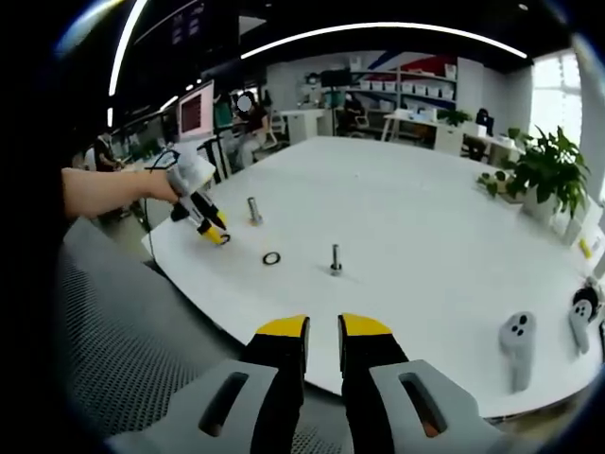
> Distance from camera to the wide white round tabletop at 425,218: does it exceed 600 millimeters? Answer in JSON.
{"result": false}
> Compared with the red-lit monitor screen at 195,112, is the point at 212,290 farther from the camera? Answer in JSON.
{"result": false}
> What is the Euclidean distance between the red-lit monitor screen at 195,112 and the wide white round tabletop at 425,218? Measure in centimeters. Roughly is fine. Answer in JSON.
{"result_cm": 98}
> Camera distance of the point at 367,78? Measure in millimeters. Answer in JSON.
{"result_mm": 4180}
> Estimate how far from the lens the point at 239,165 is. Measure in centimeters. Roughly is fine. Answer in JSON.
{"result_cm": 231}
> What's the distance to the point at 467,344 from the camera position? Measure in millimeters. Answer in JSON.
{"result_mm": 190}
